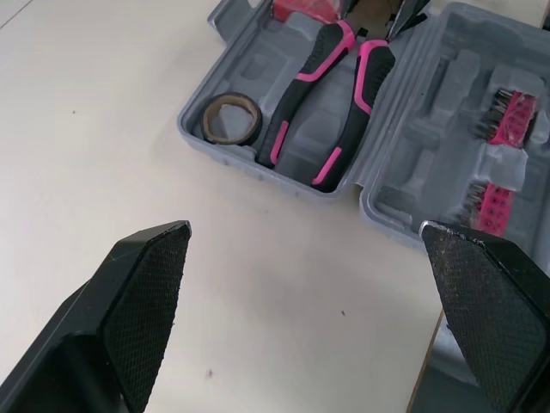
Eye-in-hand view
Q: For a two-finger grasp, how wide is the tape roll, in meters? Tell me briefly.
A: Around 0.041m across.
